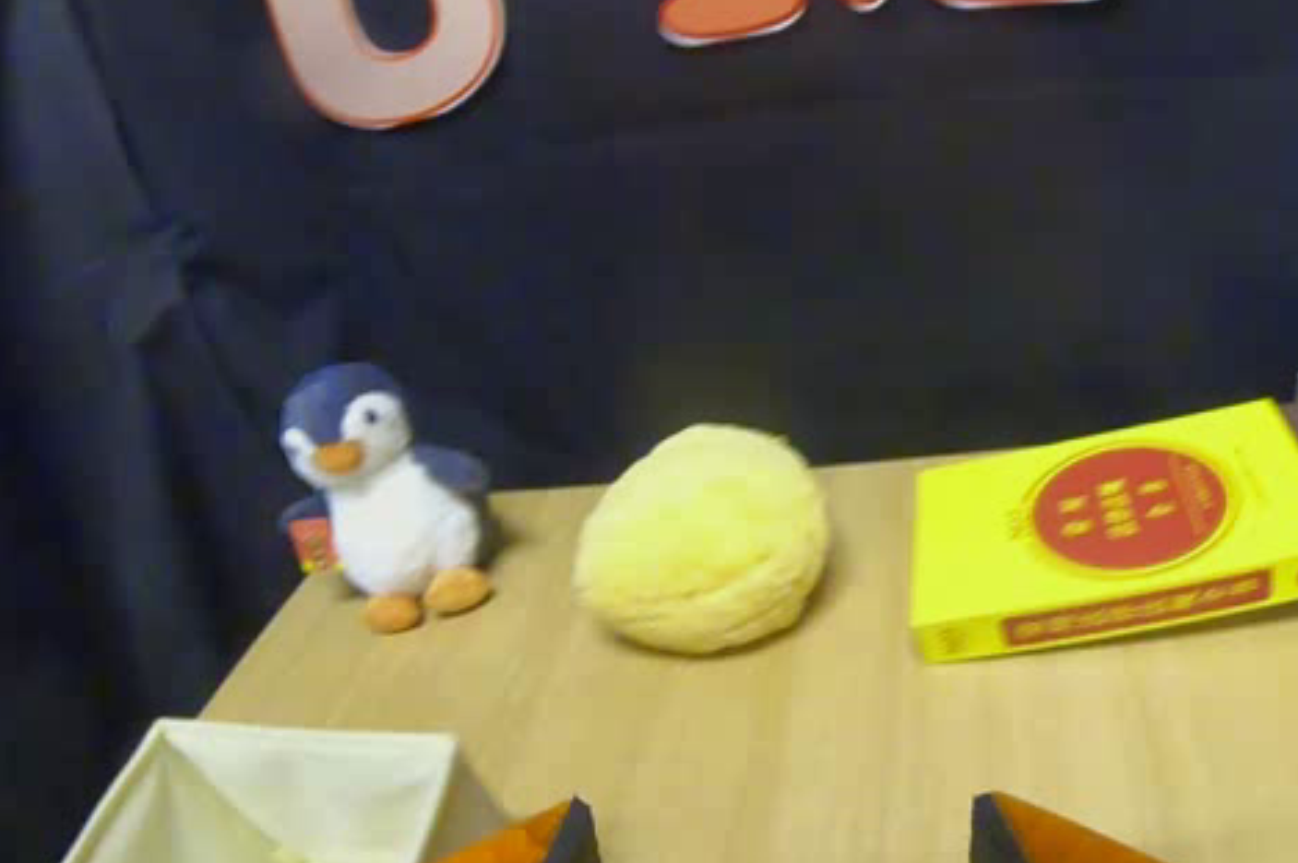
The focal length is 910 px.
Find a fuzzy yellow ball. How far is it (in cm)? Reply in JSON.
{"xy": [701, 537], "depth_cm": 55.3}
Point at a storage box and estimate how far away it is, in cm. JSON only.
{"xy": [222, 839], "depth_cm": 35.6}
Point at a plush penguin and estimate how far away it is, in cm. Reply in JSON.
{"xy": [388, 496], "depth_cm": 65.7}
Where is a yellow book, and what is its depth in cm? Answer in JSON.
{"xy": [1125, 526], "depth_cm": 52.0}
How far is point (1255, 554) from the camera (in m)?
0.47
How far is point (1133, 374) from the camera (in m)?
0.75
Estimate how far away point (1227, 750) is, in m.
0.41
